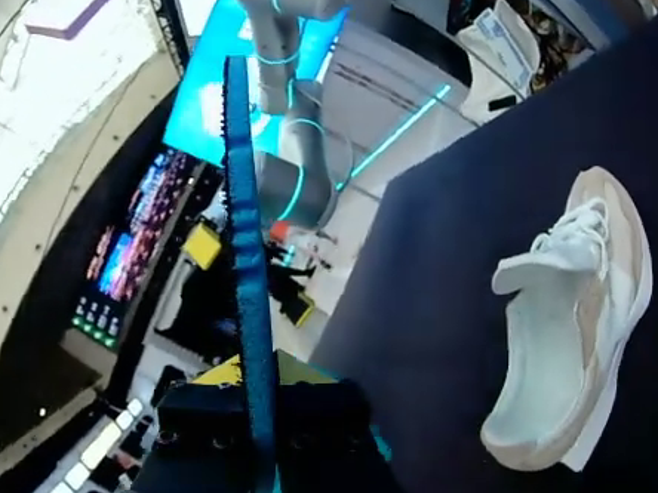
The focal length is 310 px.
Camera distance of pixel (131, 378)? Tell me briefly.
The distance between the lens and pixel (131, 378) is 5.98 meters.
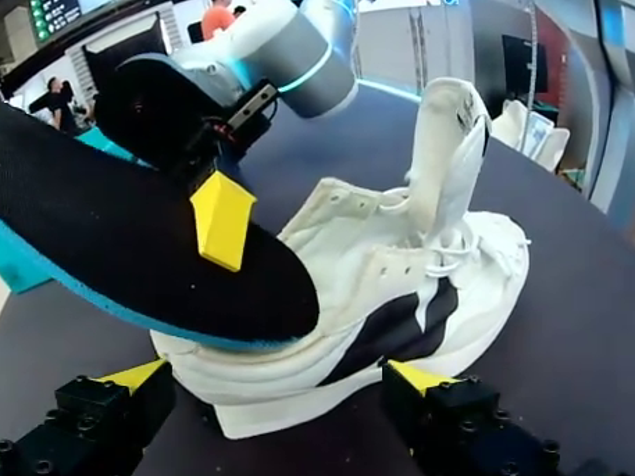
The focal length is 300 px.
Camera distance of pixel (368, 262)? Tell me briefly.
The distance between the lens and pixel (368, 262) is 0.12 meters.
